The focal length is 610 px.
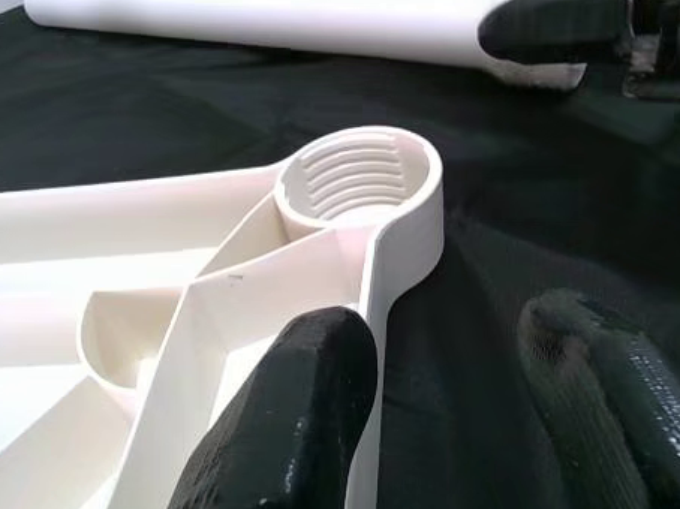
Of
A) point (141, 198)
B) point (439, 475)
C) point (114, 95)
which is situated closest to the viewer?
point (439, 475)

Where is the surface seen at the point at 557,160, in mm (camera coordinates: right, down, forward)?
(89, -38, 242)

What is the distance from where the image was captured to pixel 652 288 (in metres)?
0.189

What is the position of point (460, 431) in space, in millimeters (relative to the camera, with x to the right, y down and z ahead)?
(33, 49, 164)

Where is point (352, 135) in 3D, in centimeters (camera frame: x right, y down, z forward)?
(0.5, -4.2, 21.7)

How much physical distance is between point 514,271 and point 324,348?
0.139 meters

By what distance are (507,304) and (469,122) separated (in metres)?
0.113

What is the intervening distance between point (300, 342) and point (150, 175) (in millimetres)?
231

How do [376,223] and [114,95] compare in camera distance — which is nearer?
[376,223]

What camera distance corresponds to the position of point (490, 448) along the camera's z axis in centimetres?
15.9

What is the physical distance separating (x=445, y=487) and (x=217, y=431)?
0.326 feet

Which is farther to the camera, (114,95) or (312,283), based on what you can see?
(114,95)

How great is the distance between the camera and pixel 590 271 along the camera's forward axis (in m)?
0.197

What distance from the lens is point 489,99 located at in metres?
0.288

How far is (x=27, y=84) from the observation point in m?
0.408

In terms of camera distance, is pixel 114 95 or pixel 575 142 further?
pixel 114 95

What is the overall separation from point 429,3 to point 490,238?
12.7 centimetres

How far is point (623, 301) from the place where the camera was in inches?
7.26

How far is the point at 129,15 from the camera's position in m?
0.412

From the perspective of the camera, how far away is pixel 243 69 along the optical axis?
1.200 feet

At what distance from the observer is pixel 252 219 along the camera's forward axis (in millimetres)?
201

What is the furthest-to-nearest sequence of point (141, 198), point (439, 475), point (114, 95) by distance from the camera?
point (114, 95), point (141, 198), point (439, 475)

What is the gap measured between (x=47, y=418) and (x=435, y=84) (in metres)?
0.233
